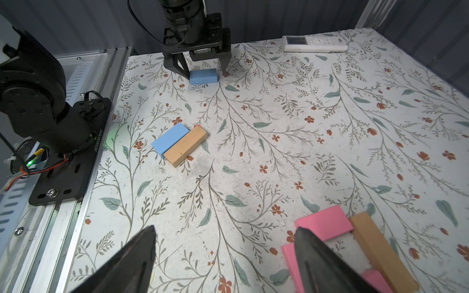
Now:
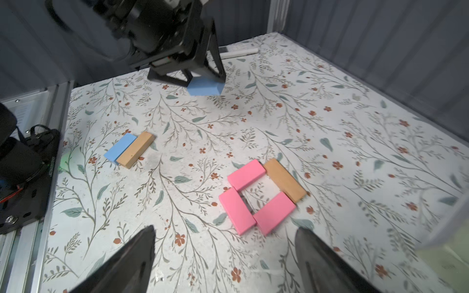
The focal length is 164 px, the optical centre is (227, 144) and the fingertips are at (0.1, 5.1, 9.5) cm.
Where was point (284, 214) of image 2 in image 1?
out of view
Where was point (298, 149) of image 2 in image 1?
[400, 207]
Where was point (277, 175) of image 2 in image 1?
[370, 242]
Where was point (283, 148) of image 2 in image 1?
[377, 197]
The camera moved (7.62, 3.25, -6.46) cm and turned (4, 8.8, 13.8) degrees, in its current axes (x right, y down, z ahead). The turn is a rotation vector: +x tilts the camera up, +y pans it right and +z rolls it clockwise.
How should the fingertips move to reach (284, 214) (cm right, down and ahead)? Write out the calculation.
Same point in image 1: out of view, so can't triangulate
Depth by eye ≈ 23.8 cm
Right of the camera ≈ 8.3 cm
Down from the camera ≈ 9.5 cm
From the fingertips = (right, down, depth) − fingertips = (8.3, 9.5, 23.8) − (0.1, 5.1, 9.5) = (8.2, 4.4, 14.3) cm
Between the fingers? no
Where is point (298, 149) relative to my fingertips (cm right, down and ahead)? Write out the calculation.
Same point in image 1: (400, 207)
Lens distortion: small
With the camera's turn undone = (400, 207) rotated by (-4, -8.8, -13.8) degrees = (366, 175)
Shift in x = 366 − 298 = 68 px
Pixels from centre = 366 − 227 = 139 px
Depth = (focal length × move right − pixels from centre × move ahead) ÷ shift = (164 × 7.62 − 139 × (-6.46)) ÷ 68 = (1249.68 − (-897.94)) ÷ 68 = 2147.62 ÷ 68 = 31.6 cm
Right of the camera = (x − centre x) × depth ÷ focal length = (298 − 227) × 31.6 ÷ 164 = 13.7 cm
Down from the camera = (y − centre y) × depth ÷ focal length = (149 − 144) × 31.6 ÷ 164 = 1.0 cm
From the fingertips = (right, down, depth) − fingertips = (13.7, 1.0, 31.6) − (0.1, 5.1, 9.5) = (13.6, -4.1, 22.1) cm
Between the fingers? no
